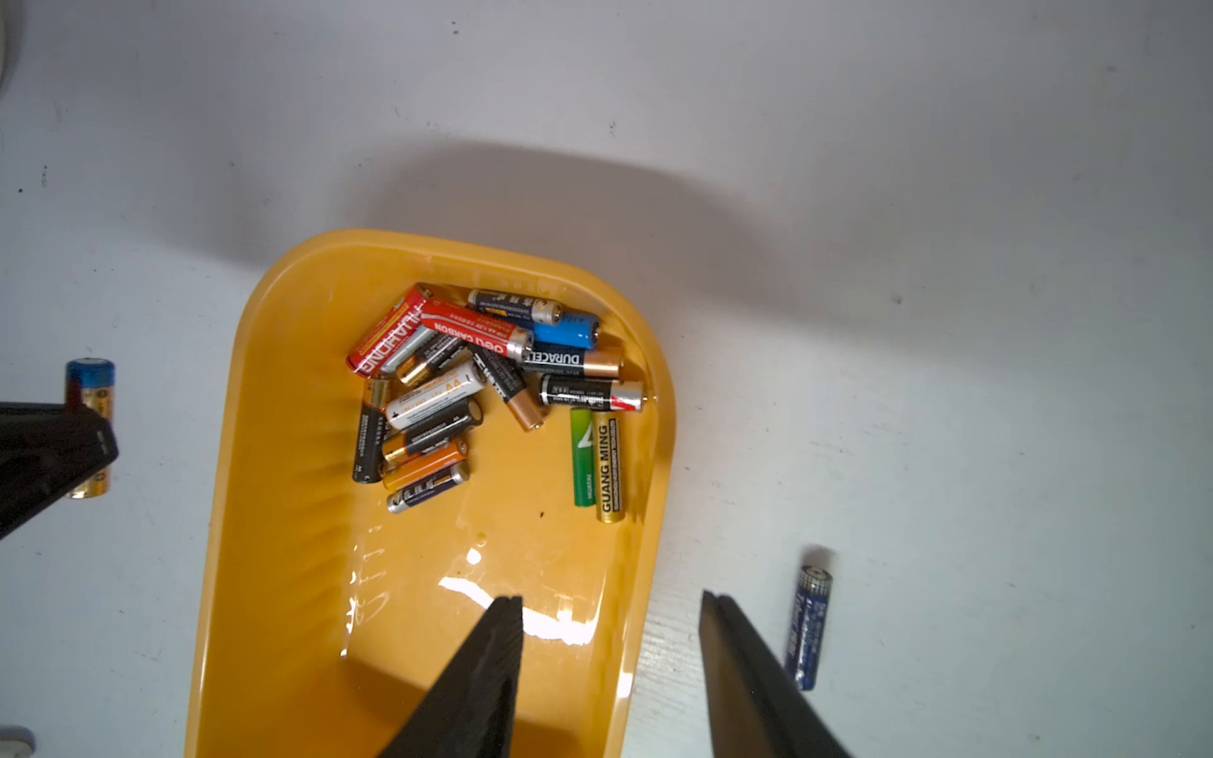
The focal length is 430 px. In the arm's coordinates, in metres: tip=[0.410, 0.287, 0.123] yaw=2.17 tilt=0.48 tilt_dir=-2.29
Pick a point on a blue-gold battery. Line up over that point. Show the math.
Blue-gold battery: at (575, 333)
Spot straight below the gripper: (635, 493)
Error right in the picture ≈ -0.026 m
Error up in the picture ≈ 0.069 m
Picture right, in the arm's axes = (cos(yaw), sin(yaw)) = (cos(2.17), sin(2.17)) = (-0.564, 0.826)
Picture up, in the arm's axes = (-sin(yaw), cos(yaw)) = (-0.826, -0.564)
Move = error right · picture right + error up · picture up = -0.026 · (-0.564, 0.826) + 0.069 · (-0.826, -0.564) = (-0.042, -0.060) m
Target = tip + move = (0.410, 0.287) + (-0.042, -0.060) = (0.368, 0.227) m
Length of the move = √((-0.042)² + (-0.060)²) = 0.073 m
Already lined up (within 0.02 m)? 0.073 ≥ 0.02, so no
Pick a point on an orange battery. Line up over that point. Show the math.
Orange battery: at (414, 469)
Spot straight below the gripper: (635, 493)
Error right in the picture ≈ -0.107 m
Error up in the picture ≈ 0.008 m
Picture right, in the arm's axes = (cos(yaw), sin(yaw)) = (cos(2.17), sin(2.17)) = (-0.564, 0.826)
Picture up, in the arm's axes = (-sin(yaw), cos(yaw)) = (-0.826, -0.564)
Move = error right · picture right + error up · picture up = -0.107 · (-0.564, 0.826) + 0.008 · (-0.826, -0.564) = (0.054, -0.093) m
Target = tip + move = (0.410, 0.287) + (0.054, -0.093) = (0.464, 0.194) m
Length of the move = √(0.054² + (-0.093)²) = 0.108 m
Already lined up (within 0.02 m)? 0.108 ≥ 0.02, so no
